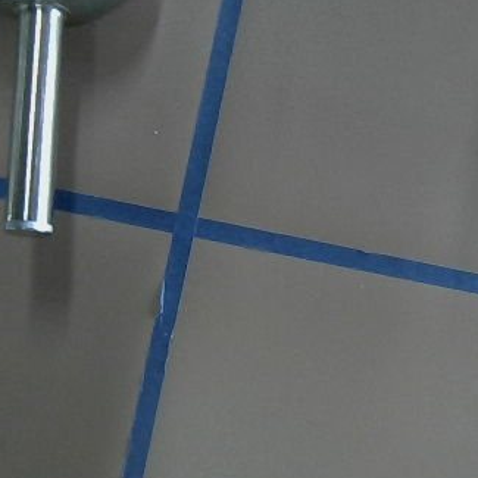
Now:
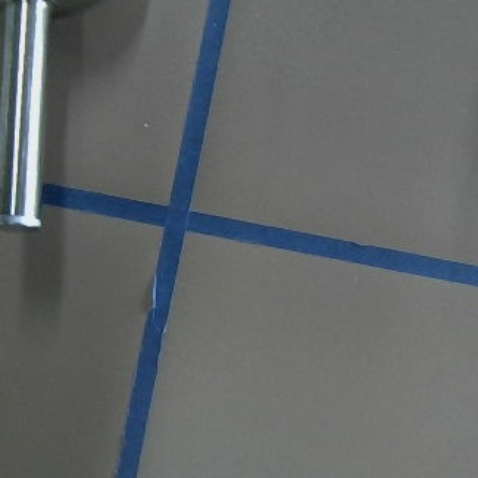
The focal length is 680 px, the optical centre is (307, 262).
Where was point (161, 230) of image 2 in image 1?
[169, 236]
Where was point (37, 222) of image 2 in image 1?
[49, 228]
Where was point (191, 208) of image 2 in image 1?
[200, 214]
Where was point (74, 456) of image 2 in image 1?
[81, 459]
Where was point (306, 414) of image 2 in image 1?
[311, 419]
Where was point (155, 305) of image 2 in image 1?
[162, 310]
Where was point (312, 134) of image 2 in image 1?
[320, 143]
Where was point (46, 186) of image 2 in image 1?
[58, 191]
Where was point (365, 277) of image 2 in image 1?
[371, 284]
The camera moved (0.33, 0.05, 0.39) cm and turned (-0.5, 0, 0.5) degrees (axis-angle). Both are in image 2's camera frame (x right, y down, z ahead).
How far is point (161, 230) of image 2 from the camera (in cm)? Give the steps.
In image 1: (169, 236)
Lens distortion: small
Without the rotation = (169, 236) rotated by (0.5, 0, -0.5) degrees = (169, 231)
Shift in x = 169 - 161 = 8 px, too small to triangulate
Estimated depth ~ 32.3 cm
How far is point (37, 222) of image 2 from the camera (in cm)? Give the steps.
In image 1: (49, 228)
Lens distortion: small
Without the rotation = (49, 228) rotated by (0.5, 0, -0.5) degrees = (49, 224)
Shift in x = 49 - 37 = 12 px
Pixels from centre = 49 - 307 = -258 px
Depth = (focal length * move right - pixels from centre * move ahead) / shift = (680 * 0.33 - (-258) * 0.39) / 12 = (224.4 - (-100.62)) / 12 = 325.02 / 12 = 27.1 cm
